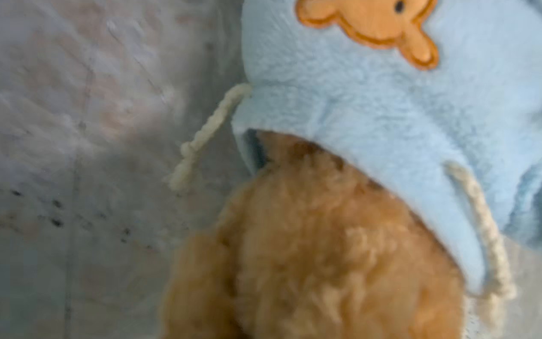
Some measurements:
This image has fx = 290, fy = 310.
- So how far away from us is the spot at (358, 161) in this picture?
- The spot at (358, 161) sits about 7.2 centimetres away.
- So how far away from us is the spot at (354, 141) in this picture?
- The spot at (354, 141) sits about 7.3 centimetres away.
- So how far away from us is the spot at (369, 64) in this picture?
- The spot at (369, 64) sits about 7.5 centimetres away.
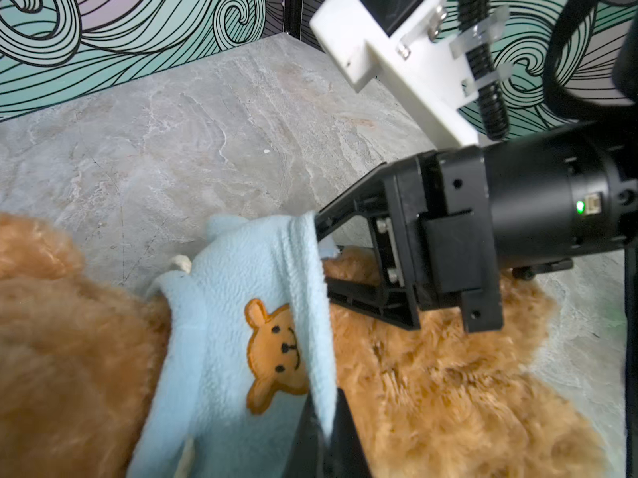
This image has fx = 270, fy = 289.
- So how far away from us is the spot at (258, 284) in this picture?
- The spot at (258, 284) sits about 11.1 centimetres away.
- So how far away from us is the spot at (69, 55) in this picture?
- The spot at (69, 55) sits about 39.5 centimetres away.
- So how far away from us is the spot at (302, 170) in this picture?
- The spot at (302, 170) sits about 36.1 centimetres away.
